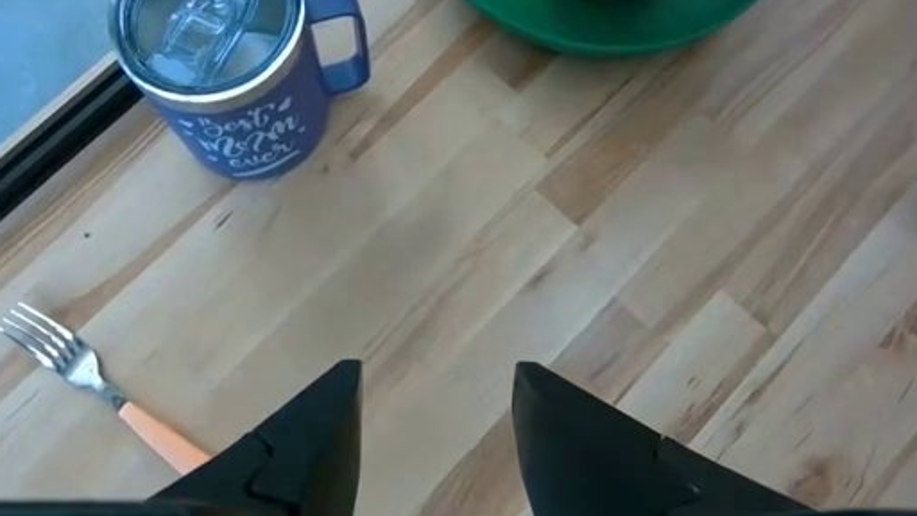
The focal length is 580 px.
Q: need to line the fingers up with the fork, which way, left or right?
A: Left
Q: need to line the fingers up with the green plate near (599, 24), which way, left or right?
A: Right
Q: From the camera's perspective on the wrist, up or down to point at the green plate?
A: Up
